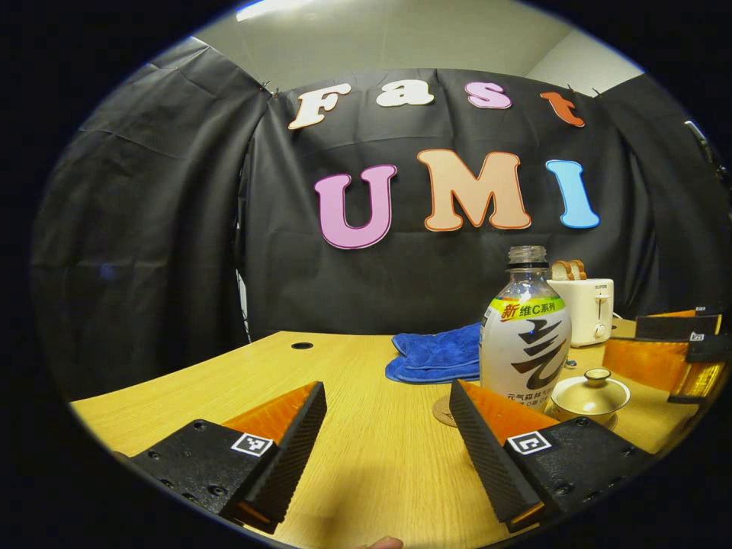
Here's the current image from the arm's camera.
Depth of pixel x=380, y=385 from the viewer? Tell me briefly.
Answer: I'd estimate 0.311 m.
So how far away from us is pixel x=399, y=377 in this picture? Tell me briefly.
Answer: Roughly 0.321 m.
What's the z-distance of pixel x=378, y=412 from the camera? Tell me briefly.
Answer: 0.233 m.
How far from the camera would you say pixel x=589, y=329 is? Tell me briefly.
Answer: 0.315 m or so.
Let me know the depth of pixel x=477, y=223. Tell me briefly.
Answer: Roughly 0.648 m from the viewpoint.
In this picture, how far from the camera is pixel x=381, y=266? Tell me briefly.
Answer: Maybe 0.685 m.
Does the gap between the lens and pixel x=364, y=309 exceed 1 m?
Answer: no
